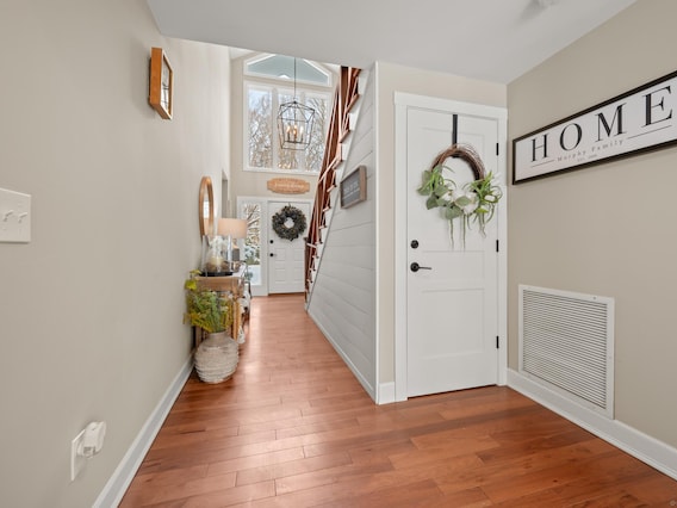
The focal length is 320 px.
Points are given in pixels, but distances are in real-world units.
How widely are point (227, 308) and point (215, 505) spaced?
4.92ft

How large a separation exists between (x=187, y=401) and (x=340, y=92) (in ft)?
10.1

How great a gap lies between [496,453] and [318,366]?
5.12 feet

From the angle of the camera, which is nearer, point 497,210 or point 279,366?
point 497,210

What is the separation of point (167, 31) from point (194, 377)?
2469 millimetres

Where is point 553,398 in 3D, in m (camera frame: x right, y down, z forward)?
(1.42, 0.95, 2.04)

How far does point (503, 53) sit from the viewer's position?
6.81ft

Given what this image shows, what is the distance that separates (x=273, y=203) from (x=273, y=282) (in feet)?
5.41

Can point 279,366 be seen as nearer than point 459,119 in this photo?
No

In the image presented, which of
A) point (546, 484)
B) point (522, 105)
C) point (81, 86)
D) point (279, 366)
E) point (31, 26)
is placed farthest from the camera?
point (279, 366)

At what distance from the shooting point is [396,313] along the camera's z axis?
223 centimetres

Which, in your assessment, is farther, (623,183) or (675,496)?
(623,183)

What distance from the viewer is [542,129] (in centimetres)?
210

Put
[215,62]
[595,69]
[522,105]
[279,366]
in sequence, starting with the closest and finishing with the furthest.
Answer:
[595,69]
[522,105]
[279,366]
[215,62]

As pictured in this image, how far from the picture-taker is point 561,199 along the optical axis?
199 cm

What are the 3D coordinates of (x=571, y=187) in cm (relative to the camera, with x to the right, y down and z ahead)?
(146, -41, 193)

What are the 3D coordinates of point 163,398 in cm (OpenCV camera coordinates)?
(-108, 90, 203)

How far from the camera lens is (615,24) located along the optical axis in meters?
1.69

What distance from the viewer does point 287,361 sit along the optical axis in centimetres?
295

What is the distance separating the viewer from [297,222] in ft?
22.3

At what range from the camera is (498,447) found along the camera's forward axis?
1.68 meters

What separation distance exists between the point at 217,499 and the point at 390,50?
2.63 meters

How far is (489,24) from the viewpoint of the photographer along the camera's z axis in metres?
1.84
